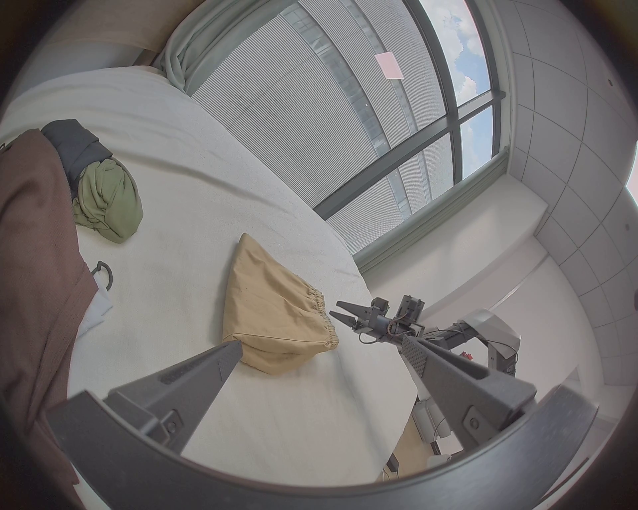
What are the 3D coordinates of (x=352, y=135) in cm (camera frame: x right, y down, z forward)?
(25.6, -90.9, 113.9)

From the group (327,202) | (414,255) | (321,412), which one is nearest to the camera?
(321,412)

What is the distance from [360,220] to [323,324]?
1.479m

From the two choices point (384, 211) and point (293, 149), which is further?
point (384, 211)

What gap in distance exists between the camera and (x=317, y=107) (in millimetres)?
919

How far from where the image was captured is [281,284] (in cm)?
35.9

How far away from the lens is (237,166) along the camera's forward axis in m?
0.603

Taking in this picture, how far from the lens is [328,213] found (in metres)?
1.476

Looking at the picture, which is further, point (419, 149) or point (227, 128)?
point (419, 149)

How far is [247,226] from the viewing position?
0.441 meters

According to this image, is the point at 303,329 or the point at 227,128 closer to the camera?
the point at 303,329

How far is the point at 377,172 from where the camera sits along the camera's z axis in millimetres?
1322

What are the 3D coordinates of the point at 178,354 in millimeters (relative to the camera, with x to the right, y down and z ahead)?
(-170, 120, 154)

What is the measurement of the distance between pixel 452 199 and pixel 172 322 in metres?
2.383

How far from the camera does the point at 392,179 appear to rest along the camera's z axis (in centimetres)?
142.7

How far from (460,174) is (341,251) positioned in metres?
1.877

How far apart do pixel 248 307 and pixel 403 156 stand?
1576 mm

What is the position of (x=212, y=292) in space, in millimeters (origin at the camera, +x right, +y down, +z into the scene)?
(-173, 59, 249)

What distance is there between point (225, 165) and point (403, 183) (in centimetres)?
156.2

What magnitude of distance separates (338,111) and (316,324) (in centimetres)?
130.8

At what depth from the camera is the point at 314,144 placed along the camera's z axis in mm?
1117

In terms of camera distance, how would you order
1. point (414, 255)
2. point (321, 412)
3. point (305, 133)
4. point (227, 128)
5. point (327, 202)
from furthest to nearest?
point (414, 255), point (327, 202), point (305, 133), point (227, 128), point (321, 412)

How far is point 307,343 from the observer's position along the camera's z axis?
29.0 centimetres
